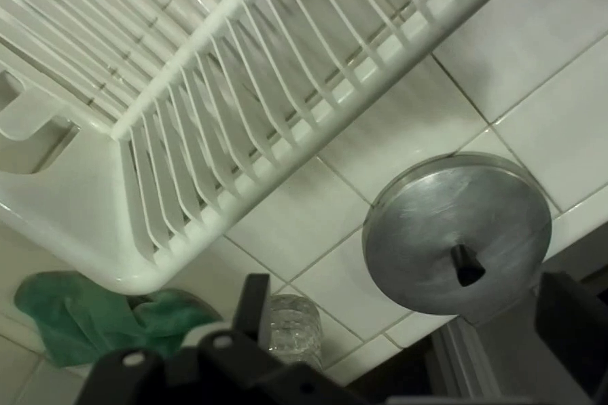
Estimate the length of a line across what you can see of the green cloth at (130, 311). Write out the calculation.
True size ≈ 15.6 cm
Opposite edges: (35, 321), (203, 304)
Size in the image = sqrt((203 - 35)^2 + (321 - 304)^2) = 169 px
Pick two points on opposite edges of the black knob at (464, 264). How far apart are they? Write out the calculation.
True size ≈ 3.3 cm
Opposite edges: (453, 246), (475, 280)
Size in the image = sqrt((475 - 453)^2 + (280 - 246)^2) = 40 px
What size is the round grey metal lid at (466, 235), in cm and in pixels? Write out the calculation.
True size ≈ 14.9 cm
Opposite edges: (367, 216), (545, 251)
Size in the image = sqrt((545 - 367)^2 + (251 - 216)^2) = 181 px
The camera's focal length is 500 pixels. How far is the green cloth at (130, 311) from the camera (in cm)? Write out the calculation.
Depth = focal length * true size / size in the image = 500 * 15.6 / 169 = 46.2 cm
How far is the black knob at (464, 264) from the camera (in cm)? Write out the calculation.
Depth = focal length * true size / size in the image = 500 * 3.3 / 40 = 41.2 cm
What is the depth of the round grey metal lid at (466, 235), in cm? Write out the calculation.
Depth = focal length * true size / size in the image = 500 * 14.9 / 181 = 41.2 cm
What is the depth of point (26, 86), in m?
0.341
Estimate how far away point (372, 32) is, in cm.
33.9
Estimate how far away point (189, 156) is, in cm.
29.9
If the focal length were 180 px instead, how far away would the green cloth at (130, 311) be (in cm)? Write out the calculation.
Depth = focal length * true size / size in the image = 180 * 15.6 / 169 = 16.6 cm
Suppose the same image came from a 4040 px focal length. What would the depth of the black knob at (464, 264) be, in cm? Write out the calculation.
Depth = focal length * true size / size in the image = 4040 * 3.3 / 40 = 333.3 cm
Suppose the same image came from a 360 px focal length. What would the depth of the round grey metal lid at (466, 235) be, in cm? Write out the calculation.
Depth = focal length * true size / size in the image = 360 * 14.9 / 181 = 29.6 cm
